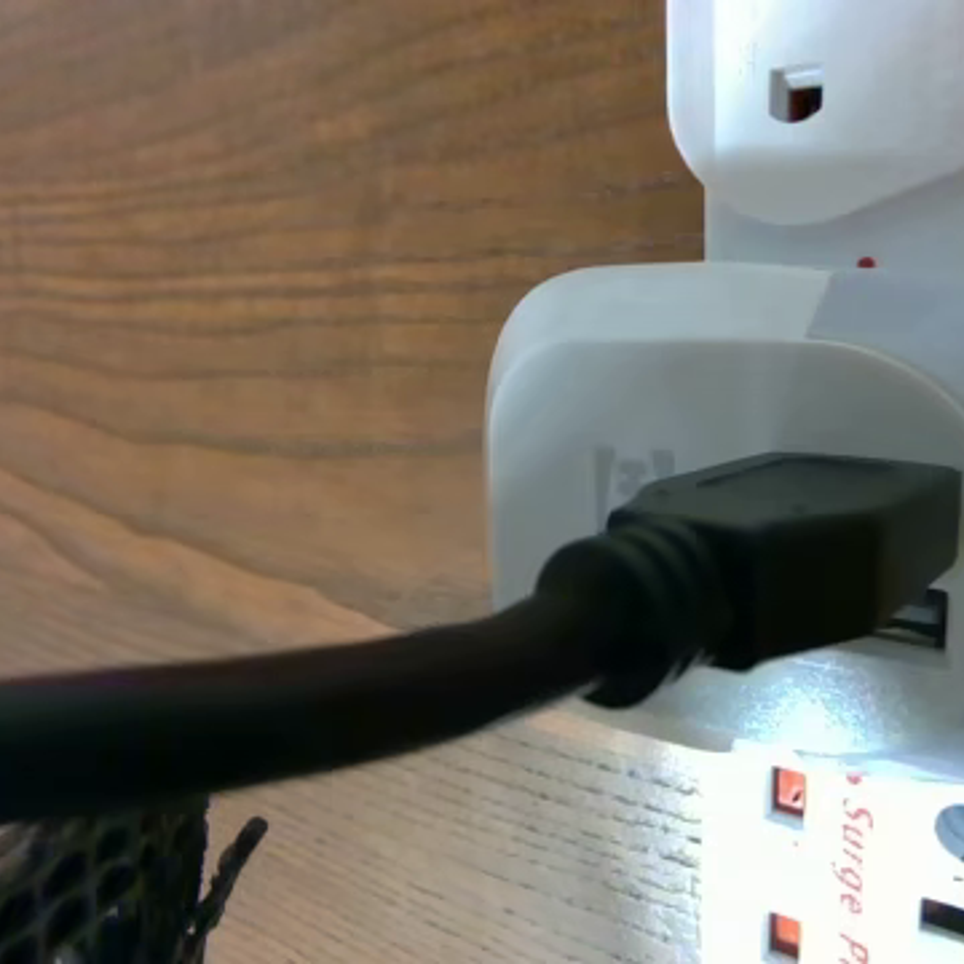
<question>Which way and how far, horizontally and vertically, to line the fingers up with the white adapter @ <673, 365>, in cm? Digits only. Positive means right and up.</question>
<answer>[0.6, 4.8]</answer>
